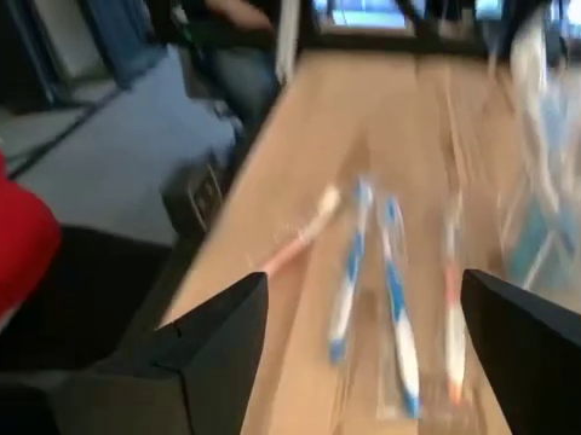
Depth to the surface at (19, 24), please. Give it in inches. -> 89.3 in
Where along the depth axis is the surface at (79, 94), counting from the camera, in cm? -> 256.9 cm
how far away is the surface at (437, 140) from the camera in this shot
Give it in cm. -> 43.8 cm
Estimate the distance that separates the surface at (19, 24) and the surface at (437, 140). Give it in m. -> 2.620 m
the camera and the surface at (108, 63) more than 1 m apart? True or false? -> True
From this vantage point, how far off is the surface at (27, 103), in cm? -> 253.1 cm
